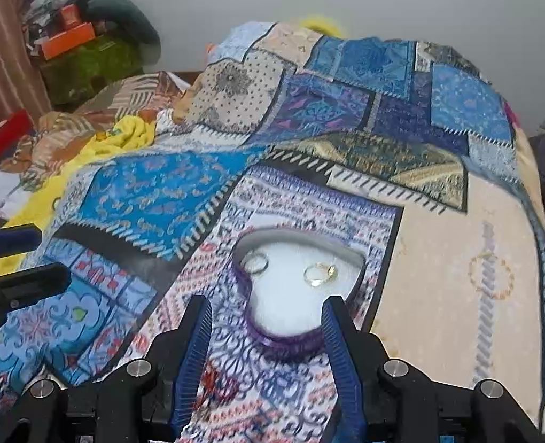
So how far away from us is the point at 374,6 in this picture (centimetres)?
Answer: 118.4 centimetres
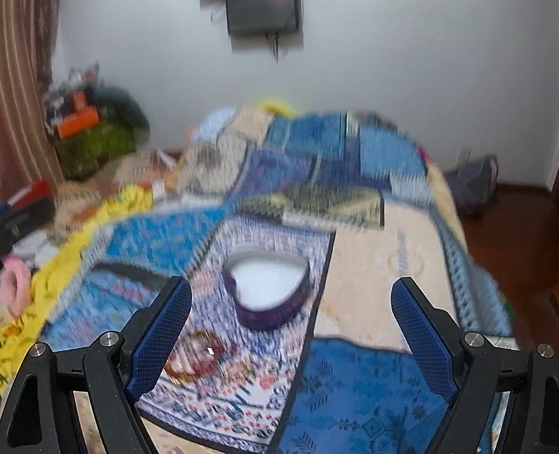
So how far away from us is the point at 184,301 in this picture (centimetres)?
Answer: 11.1 centimetres
